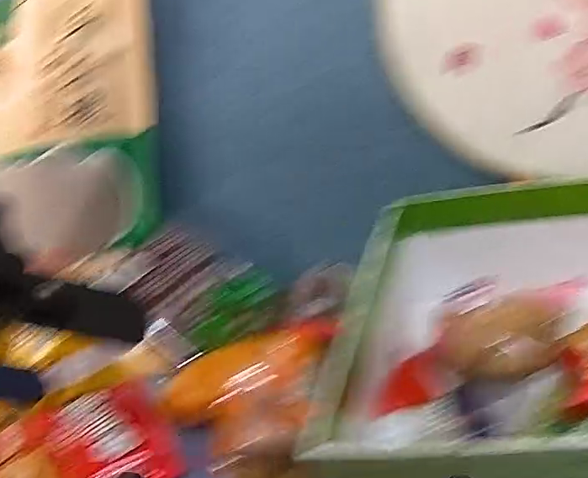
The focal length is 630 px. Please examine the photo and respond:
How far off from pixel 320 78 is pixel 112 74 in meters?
0.141

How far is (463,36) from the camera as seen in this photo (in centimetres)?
35.4

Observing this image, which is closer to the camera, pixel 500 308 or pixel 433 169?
pixel 500 308

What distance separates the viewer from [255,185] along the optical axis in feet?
1.423

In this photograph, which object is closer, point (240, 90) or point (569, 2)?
point (569, 2)

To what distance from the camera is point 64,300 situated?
7.03 inches

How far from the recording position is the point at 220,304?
0.341m

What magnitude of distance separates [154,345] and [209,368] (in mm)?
55

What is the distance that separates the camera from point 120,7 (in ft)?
1.328

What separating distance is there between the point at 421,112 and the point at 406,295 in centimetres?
11.4

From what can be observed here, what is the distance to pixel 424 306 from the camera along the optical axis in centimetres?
37.9

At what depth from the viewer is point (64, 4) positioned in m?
0.417

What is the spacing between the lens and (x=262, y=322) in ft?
1.130

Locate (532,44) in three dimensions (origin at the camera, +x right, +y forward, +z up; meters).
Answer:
(0.138, 0.339, 0.118)

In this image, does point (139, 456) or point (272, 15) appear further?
point (272, 15)

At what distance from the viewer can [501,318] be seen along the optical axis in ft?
0.871

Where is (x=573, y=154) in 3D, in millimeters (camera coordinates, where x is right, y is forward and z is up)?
(165, 347, 55)

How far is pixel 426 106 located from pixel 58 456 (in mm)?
290

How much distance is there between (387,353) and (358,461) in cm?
11.0

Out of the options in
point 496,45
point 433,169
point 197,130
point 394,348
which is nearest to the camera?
point 394,348

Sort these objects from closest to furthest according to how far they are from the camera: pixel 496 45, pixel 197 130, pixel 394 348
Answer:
pixel 394 348, pixel 496 45, pixel 197 130

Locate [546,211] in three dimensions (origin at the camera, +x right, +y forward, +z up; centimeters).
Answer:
(14.8, 34.9, 1.9)

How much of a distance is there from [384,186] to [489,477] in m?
0.251
